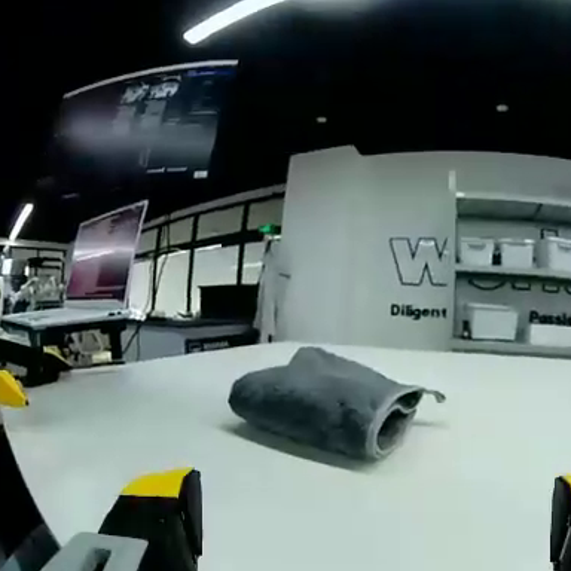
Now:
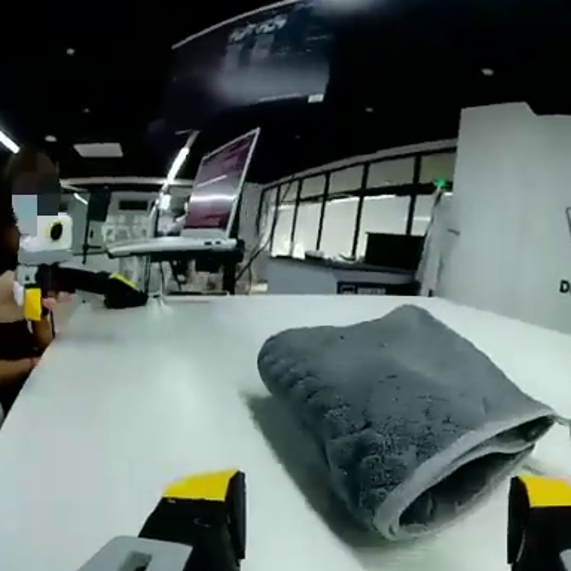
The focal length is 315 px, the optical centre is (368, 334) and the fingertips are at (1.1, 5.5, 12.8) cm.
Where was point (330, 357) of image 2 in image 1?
[293, 381]
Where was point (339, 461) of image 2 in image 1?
[335, 428]
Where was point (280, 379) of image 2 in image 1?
[269, 402]
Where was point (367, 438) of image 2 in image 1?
[347, 407]
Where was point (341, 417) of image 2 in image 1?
[325, 406]
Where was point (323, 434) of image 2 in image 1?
[317, 421]
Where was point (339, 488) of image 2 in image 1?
[338, 439]
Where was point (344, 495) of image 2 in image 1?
[341, 442]
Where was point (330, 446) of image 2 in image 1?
[325, 425]
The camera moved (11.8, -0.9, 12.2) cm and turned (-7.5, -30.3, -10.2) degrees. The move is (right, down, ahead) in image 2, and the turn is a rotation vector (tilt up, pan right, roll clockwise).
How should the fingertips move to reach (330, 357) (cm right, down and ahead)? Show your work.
Same point in image 1: (293, 381)
Lens distortion: small
With the camera's turn undone = (293, 381) rotated by (7.5, 30.3, 10.2) degrees = (459, 340)
Disparity in x = 459 - 330 = 129 px
Pixels from centre = 459 - 368 = 91 px
Depth = (focal length * move right - pixels from centre * move ahead) / disparity = (315 * 11.8 - 91 * 12.2) / 129 = (3717 - 1110.2) / 129 = 2606.8 / 129 = 20.2 cm
Right of the camera = (x - centre x) * depth / focal length = (330 - 368) * 20.2 / 315 = -2.4 cm
Down from the camera = (y - centre y) * depth / focal length = (357 - 334) * 20.2 / 315 = 1.5 cm
From the fingertips = (right, down, depth) - fingertips = (-2.4, 1.5, 20.2) - (1.1, 5.5, 12.8) = (-3.5, -4.0, 7.4) cm
Between the fingers? no
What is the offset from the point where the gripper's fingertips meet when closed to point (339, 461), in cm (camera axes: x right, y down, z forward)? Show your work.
Same point in image 1: (335, 428)
Lens distortion: small
With the camera's turn undone = (335, 428) rotated by (7.5, 30.3, 10.2) degrees = (494, 397)
Disparity in x = 494 - 339 = 155 px
Pixels from centre = 494 - 368 = 126 px
Depth = (focal length * move right - pixels from centre * move ahead) / disparity = (315 * 11.8 - 126 * 12.2) / 155 = (3717 - 1537.2) / 155 = 2179.8 / 155 = 14.1 cm
Right of the camera: about -1.4 cm
Down from the camera: about 6.1 cm
From the fingertips = (right, down, depth) - fingertips = (-1.4, 6.1, 14.1) - (1.1, 5.5, 12.8) = (-2.5, 0.6, 1.3) cm
Between the fingers? maybe
